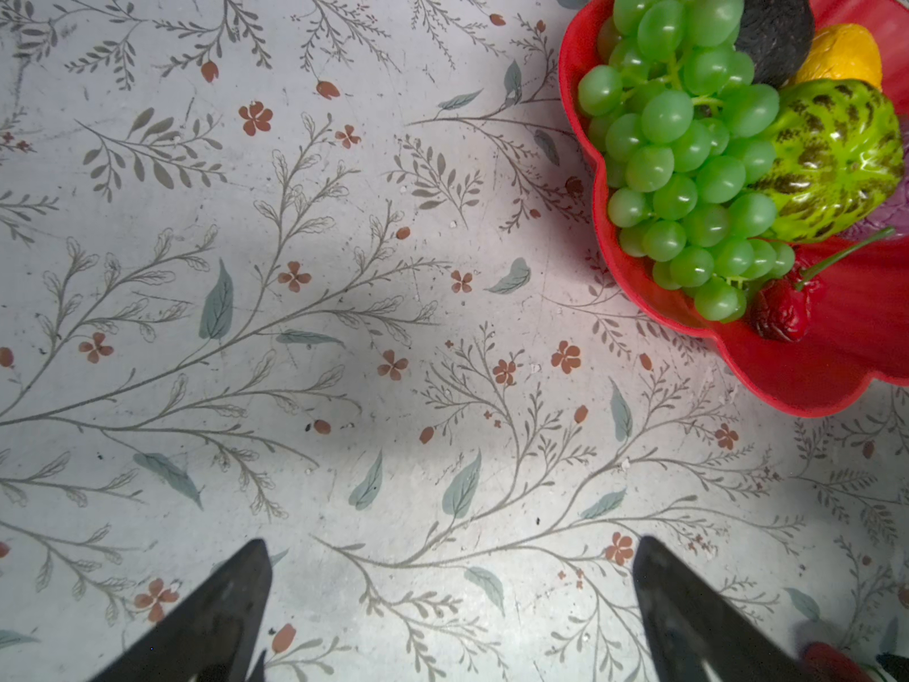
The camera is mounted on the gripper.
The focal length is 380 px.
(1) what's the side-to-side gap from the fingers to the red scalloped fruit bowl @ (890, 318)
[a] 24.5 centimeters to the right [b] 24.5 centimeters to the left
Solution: a
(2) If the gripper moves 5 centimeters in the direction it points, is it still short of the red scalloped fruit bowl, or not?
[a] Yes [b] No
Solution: a
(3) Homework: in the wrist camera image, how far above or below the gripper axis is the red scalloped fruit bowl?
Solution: 0.4 centimeters up
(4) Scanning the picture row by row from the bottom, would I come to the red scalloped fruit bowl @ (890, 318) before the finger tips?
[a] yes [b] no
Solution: b
